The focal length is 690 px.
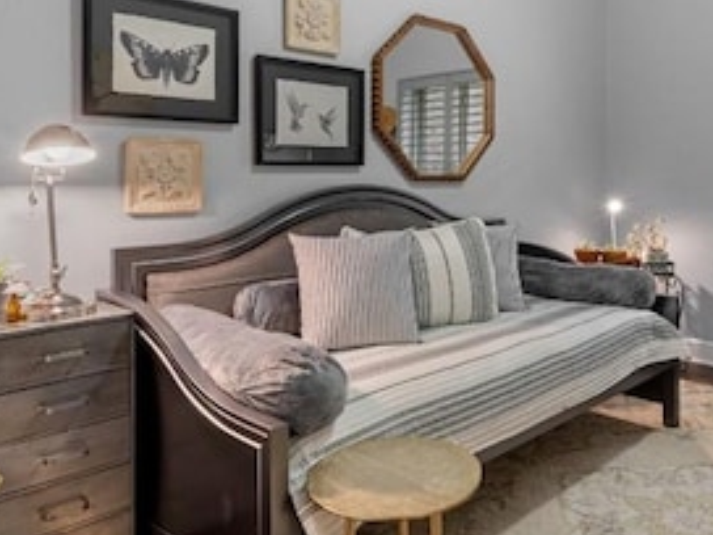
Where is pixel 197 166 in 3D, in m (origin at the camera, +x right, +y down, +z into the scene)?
(-0.57, -0.40, 2.83)

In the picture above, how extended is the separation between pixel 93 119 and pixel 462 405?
5.21ft

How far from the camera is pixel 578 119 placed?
4296mm

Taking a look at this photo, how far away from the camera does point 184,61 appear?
2743 mm

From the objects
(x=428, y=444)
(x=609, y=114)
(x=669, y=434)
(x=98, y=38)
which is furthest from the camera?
(x=609, y=114)

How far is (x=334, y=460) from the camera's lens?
1.91 metres

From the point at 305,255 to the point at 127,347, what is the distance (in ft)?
2.40

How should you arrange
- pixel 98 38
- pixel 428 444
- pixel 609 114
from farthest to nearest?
pixel 609 114, pixel 98 38, pixel 428 444

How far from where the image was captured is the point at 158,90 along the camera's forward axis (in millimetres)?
2693

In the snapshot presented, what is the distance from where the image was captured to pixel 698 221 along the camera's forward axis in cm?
402

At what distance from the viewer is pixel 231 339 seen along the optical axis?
2.20 meters

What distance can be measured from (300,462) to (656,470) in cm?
162

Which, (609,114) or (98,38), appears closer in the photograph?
(98,38)

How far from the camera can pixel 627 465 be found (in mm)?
2803

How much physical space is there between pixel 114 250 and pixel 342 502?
4.58 ft

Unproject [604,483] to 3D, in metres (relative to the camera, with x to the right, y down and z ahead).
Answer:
(0.99, 0.85, 2.68)

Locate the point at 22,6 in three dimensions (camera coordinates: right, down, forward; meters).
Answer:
(-1.02, -0.85, 2.43)

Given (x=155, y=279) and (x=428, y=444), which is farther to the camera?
(x=155, y=279)

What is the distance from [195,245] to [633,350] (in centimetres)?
185

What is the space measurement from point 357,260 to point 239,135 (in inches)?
28.6

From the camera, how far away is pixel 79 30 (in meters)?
2.53

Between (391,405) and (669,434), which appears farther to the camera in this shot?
(669,434)

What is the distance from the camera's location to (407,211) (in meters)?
3.43
